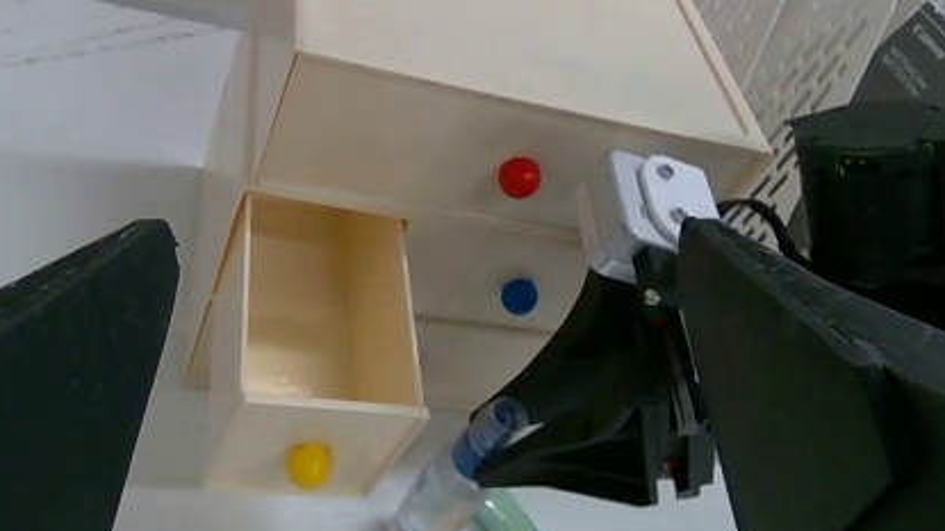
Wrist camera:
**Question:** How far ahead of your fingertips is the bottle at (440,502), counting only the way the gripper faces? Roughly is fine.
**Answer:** 5 cm.

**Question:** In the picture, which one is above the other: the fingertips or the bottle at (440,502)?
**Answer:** The fingertips appear above the bottle at (440,502) in the picture.

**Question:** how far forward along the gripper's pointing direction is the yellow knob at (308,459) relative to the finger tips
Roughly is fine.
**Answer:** 4 cm along the approach axis.

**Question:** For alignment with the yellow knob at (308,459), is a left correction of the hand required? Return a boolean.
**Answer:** true

